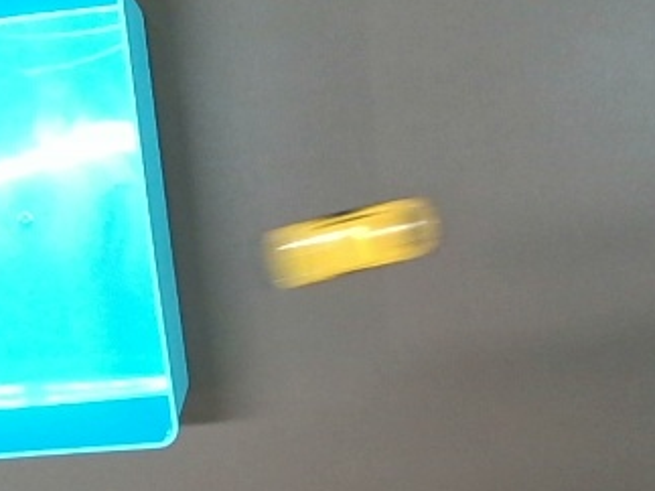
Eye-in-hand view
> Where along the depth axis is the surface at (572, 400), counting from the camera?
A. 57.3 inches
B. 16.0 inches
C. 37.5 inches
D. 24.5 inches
D. 24.5 inches
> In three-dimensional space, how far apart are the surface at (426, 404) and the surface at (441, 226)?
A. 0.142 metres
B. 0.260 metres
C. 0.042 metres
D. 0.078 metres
A. 0.142 metres
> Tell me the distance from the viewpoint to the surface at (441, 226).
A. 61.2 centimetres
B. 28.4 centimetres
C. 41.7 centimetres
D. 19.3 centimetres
A. 61.2 centimetres
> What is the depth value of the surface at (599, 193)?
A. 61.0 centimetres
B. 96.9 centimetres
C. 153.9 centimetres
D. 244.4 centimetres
A. 61.0 centimetres
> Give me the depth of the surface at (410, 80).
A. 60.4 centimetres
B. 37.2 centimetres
A. 60.4 centimetres
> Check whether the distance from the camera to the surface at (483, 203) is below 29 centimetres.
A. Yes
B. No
B. No
